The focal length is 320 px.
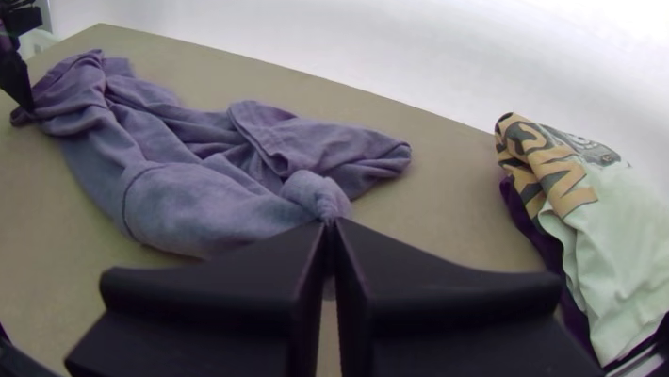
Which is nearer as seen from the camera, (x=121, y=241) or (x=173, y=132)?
(x=121, y=241)

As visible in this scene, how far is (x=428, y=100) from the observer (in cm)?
50.8

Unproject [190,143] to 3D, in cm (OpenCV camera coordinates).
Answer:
(-14.1, -4.1, 29.4)

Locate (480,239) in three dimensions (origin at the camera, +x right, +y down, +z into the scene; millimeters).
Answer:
(143, 54, 295)

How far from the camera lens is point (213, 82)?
16.83 inches

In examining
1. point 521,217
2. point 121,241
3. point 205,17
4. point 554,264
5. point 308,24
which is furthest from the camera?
point 205,17

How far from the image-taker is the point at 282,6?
477mm

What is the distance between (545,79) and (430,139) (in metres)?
0.24

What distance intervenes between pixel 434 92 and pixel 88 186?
499mm

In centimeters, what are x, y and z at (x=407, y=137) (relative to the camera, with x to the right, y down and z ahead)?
(9.2, -6.3, 39.8)

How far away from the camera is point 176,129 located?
0.972 feet

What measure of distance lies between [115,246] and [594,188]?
457 mm

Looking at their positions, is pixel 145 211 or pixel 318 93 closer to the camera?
pixel 145 211

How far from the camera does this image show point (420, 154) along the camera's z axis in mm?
376

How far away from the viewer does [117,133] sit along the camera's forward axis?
24.7 cm

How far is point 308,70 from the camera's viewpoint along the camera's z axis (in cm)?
54.2

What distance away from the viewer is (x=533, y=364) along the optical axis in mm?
33

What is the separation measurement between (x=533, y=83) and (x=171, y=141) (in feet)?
1.67

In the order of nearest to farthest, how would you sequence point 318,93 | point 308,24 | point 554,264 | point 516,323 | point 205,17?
point 516,323 → point 554,264 → point 318,93 → point 308,24 → point 205,17

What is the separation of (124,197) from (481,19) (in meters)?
0.49

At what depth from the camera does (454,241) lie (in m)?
0.29

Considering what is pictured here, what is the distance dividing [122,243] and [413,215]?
0.880 ft

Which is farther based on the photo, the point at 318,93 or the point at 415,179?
the point at 318,93
